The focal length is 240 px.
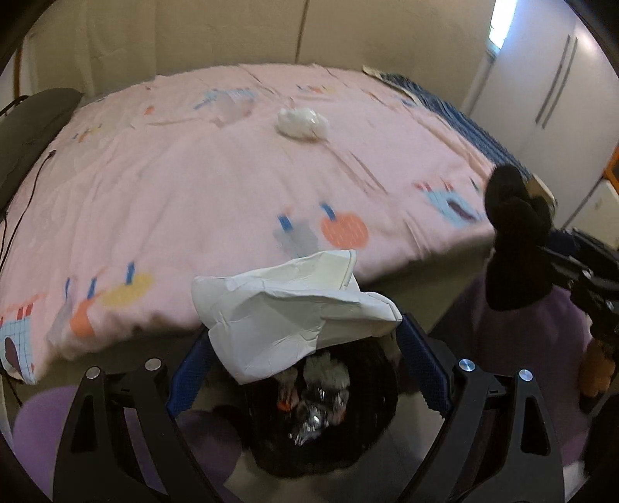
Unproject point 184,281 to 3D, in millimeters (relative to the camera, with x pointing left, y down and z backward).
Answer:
(87, 20, -151)

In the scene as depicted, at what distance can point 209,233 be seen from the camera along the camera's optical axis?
0.192 metres

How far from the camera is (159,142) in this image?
280 millimetres

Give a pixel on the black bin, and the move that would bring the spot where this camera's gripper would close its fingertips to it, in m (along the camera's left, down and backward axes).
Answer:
(321, 410), offset (-0.025, 0.269, -0.254)

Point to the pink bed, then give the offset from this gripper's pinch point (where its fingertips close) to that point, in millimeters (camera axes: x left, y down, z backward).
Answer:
[232,186], offset (80, -105, -107)

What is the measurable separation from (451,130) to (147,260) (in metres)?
0.769

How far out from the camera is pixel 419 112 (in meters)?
0.575

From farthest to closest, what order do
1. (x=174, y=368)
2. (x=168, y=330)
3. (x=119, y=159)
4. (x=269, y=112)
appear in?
(x=269, y=112)
(x=119, y=159)
(x=168, y=330)
(x=174, y=368)

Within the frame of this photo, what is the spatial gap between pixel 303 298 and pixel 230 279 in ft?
0.100

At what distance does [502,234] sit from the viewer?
0.341 feet

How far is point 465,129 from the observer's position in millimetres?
668

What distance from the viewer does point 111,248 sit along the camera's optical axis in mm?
166

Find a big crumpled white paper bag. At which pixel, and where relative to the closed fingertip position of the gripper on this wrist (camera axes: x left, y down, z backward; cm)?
[286, 310], offset (0.9, -1.1, 3.6)

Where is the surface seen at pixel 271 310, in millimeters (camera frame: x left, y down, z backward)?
(15, 23, -92)

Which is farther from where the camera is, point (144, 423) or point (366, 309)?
point (366, 309)

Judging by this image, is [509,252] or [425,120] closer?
[509,252]

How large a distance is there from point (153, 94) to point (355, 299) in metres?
0.703

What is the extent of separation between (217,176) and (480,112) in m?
1.788

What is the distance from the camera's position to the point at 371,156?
1.054 ft

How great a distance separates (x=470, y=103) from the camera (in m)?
1.126
